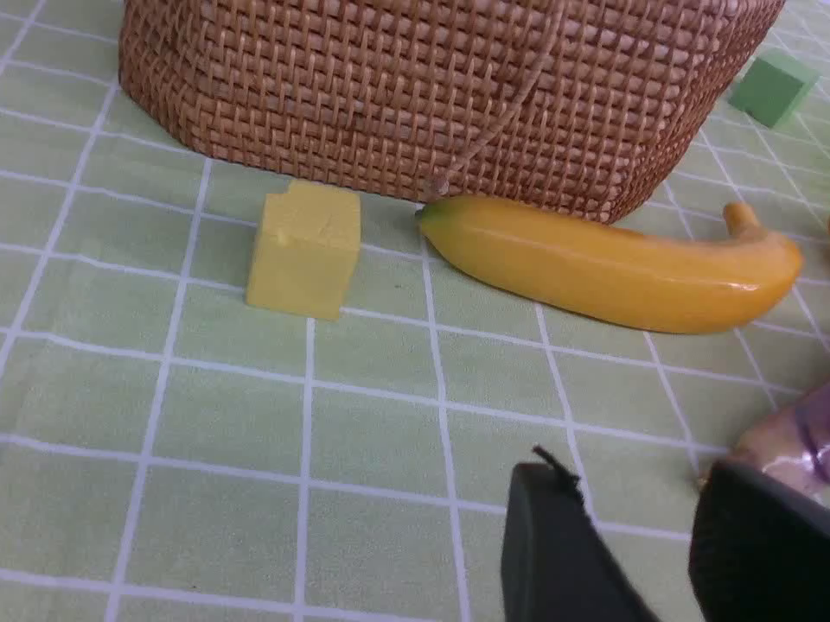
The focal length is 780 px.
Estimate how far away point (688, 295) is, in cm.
31.1
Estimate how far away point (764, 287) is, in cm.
31.6
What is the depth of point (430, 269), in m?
0.33
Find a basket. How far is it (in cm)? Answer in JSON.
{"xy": [418, 100], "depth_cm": 30.1}
